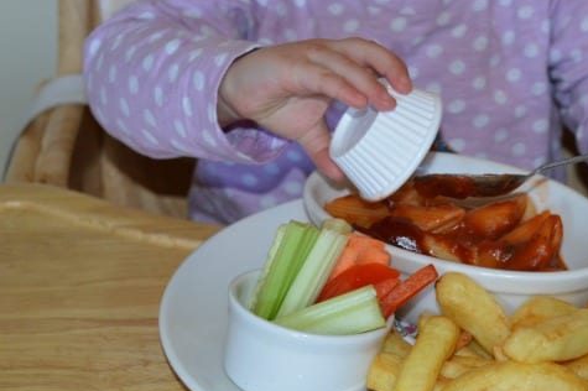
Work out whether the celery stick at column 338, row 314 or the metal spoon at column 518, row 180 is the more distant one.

metal spoon

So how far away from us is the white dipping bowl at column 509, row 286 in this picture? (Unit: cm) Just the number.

90.6

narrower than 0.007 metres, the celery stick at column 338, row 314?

no

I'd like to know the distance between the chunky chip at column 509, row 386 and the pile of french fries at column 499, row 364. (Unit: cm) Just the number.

1.5

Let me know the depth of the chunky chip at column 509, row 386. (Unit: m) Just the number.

0.842

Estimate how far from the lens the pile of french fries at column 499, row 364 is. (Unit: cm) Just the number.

85.3

